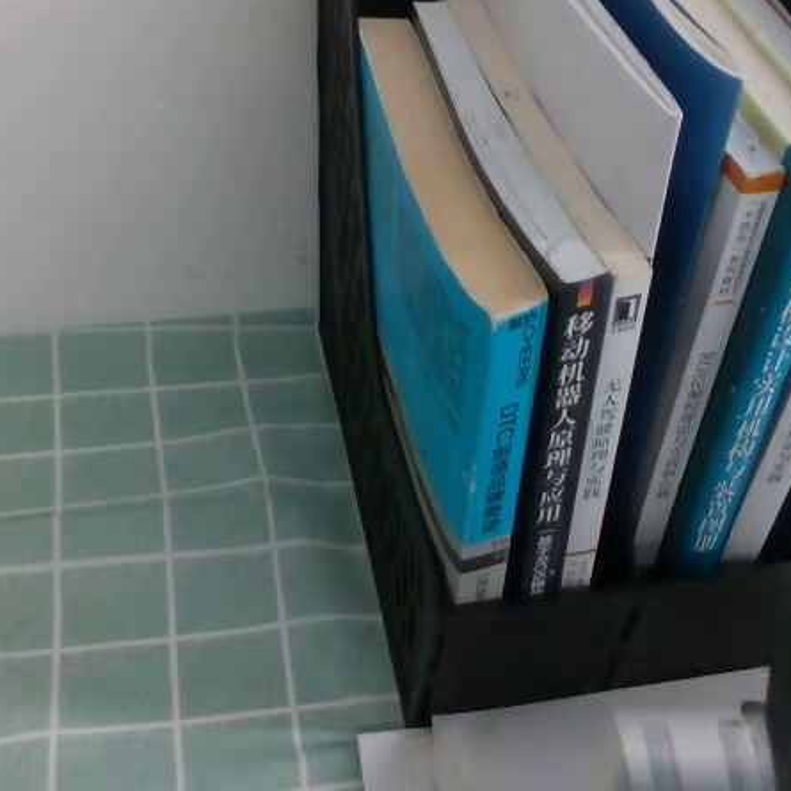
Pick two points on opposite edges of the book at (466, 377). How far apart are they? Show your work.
Real size ≈ 18.5 cm
Edges: (447, 110), (482, 599)
Apparent size = √((482 − 447)² + (599 − 110)²) = 490 px
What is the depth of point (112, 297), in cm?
62.0
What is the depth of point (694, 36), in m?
0.34
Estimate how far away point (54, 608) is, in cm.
49.6
